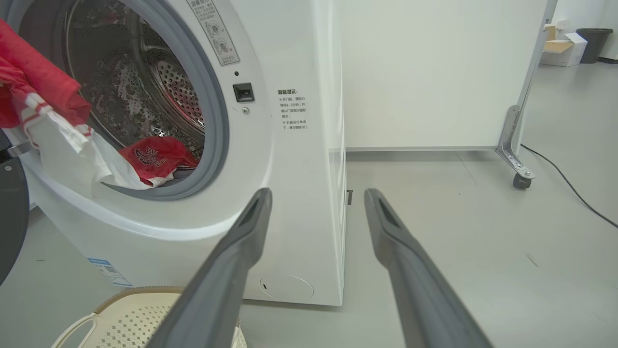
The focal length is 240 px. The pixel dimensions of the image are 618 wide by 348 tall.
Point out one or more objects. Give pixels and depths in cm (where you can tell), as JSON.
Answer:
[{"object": "washing machine door", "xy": [9, 217]}, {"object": "black cable", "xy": [572, 188]}, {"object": "cardboard box", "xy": [562, 48], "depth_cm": 184.9}, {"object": "white partition", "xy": [434, 72], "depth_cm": 71.9}, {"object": "dark bin", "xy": [589, 43]}]

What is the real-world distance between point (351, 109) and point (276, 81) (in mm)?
636

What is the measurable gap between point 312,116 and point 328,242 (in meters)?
0.199

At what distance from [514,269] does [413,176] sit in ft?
1.302

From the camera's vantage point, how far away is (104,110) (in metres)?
0.426

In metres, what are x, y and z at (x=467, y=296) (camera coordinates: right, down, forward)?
(0.328, 0.257, 0.479)

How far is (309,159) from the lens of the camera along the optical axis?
11.07 inches

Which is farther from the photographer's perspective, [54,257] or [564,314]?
[54,257]

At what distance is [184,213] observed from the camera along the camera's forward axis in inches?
15.43

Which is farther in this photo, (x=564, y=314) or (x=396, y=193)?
(x=396, y=193)

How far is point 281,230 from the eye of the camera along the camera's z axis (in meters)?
0.356

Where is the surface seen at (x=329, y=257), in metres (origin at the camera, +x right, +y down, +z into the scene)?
(0.033, 0.136, 0.377)

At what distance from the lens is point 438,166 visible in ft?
2.868

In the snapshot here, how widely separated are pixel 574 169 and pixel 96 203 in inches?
52.62

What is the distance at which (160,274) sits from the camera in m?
0.479

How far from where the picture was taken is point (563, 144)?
35.45 inches

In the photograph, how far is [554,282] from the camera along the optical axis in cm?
47.6

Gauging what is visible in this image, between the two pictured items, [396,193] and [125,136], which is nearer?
[125,136]
